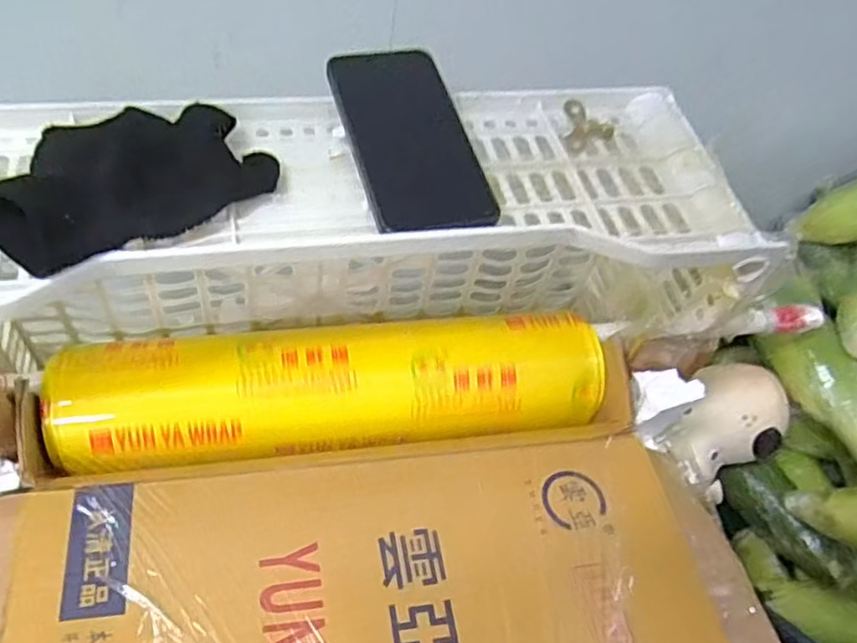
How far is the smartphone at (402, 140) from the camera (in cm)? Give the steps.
Edge pixels: (381, 52), (442, 230)
Physical size across the view ≈ 11.6 cm
Apparent size = sqrt((442 - 381)^2 + (230 - 52)^2) = 188 px
Focal length ≈ 650 px
Distance from the camera = focal length * physical size / apparent size = 650 * 11.6 / 188 = 40.1 cm
